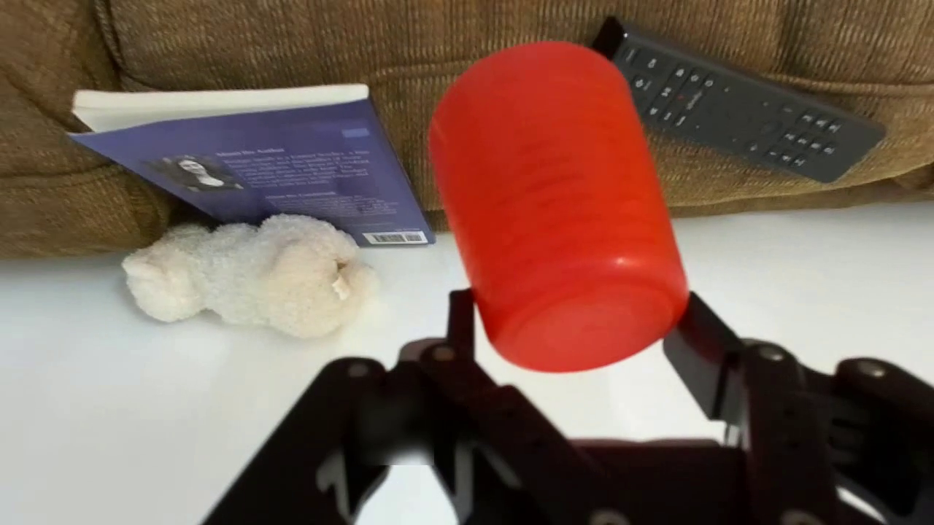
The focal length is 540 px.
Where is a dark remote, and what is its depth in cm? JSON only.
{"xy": [743, 109], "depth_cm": 30.1}
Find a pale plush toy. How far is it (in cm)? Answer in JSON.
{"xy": [247, 273], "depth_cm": 36.5}
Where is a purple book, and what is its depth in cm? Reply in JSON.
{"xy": [307, 160], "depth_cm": 32.0}
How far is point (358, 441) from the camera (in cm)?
10.7
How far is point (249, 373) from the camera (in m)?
0.428
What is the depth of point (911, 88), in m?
0.309
